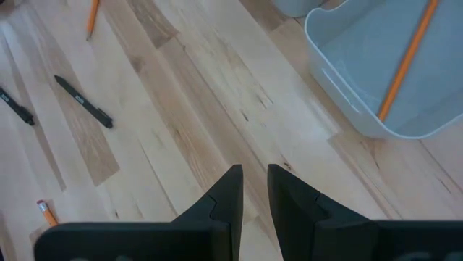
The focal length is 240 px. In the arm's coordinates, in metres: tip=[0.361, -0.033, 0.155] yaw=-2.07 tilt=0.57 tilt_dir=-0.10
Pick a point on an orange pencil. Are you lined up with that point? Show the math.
Orange pencil: pixel (407, 60)
Going straight down, the gripper lands at: (276, 171)
Offset right in the image ≈ 0.143 m
Offset up in the image ≈ 0.118 m
Image right, in the arm's axes = (cos(yaw), sin(yaw)) = (cos(-2.07), sin(-2.07)) = (-0.479, -0.878)
Image up, in the arm's axes = (-sin(yaw), cos(yaw)) = (0.878, -0.479)
Move = offset right · image right + offset up · image up = 0.143 · (-0.479, -0.878) + 0.118 · (0.878, -0.479) = (0.035, -0.182) m
Target = tip + move = (0.361, -0.033) + (0.035, -0.182) = (0.396, -0.215) m
Distance to move = √(0.035² + (-0.182)²) = 0.185 m
Lined up (within 0.02 m)? 0.185 ≥ 0.02, so no
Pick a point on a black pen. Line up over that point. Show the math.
Black pen: pixel (95, 112)
Going straight down, the gripper lands at: (276, 171)
Offset right in the image ≈ -0.255 m
Offset up in the image ≈ 0.083 m
Image right, in the arm's axes = (cos(yaw), sin(yaw)) = (cos(-2.07), sin(-2.07)) = (-0.479, -0.878)
Image up, in the arm's axes = (-sin(yaw), cos(yaw)) = (0.878, -0.479)
Move = offset right · image right + offset up · image up = -0.255 · (-0.479, -0.878) + 0.083 · (0.878, -0.479) = (0.195, 0.184) m
Target = tip + move = (0.361, -0.033) + (0.195, 0.184) = (0.556, 0.151) m
Distance to move = √(0.195² + 0.184²) = 0.268 m
Lined up to begin with (within 0.02 m)? 0.268 ≥ 0.02, so no
